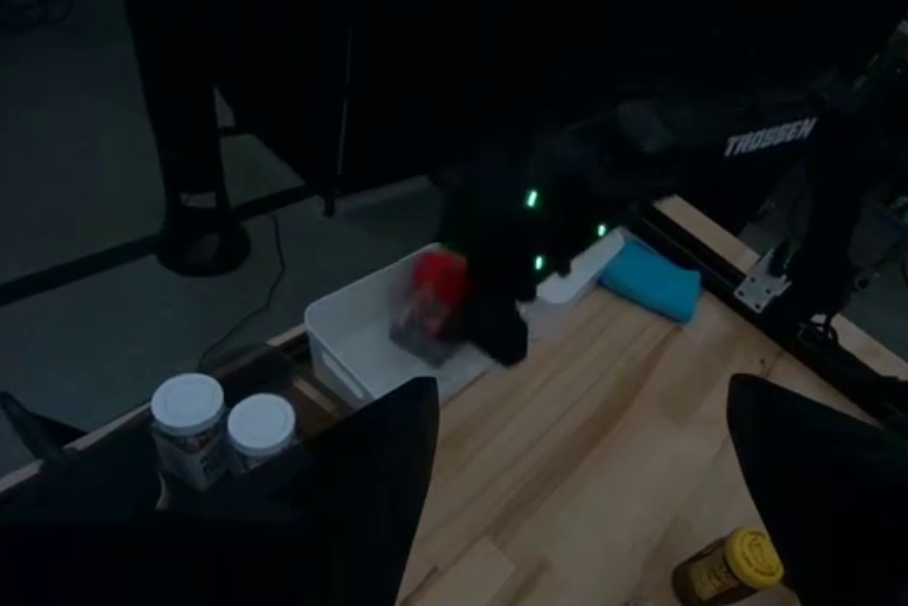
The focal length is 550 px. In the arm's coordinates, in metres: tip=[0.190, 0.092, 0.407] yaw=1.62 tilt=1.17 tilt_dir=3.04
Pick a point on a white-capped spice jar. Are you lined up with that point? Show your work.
White-capped spice jar: pixel (187, 398)
Where the gripper would land, going straight down: below the picture
Offset right in the picture ≈ -0.171 m
Offset up in the picture ≈ 0.166 m
Picture right, in the arm's axes = (cos(yaw), sin(yaw)) = (cos(1.62), sin(1.62)) = (-0.049, 0.999)
Picture up, in the arm's axes = (-sin(yaw), cos(yaw)) = (-0.999, -0.049)
Move = offset right * picture right + offset up * picture up = -0.171 * (-0.049, 0.999) + 0.166 * (-0.999, -0.049) = (-0.157, -0.179) m
New position = tip + move = (0.190, 0.092) + (-0.157, -0.179) = (0.033, -0.087) m
Distance to move = sqrt((-0.157)^2 + (-0.179)^2) = 0.238 m
Lined up (within 0.02 m)? 0.238 >= 0.02, so no
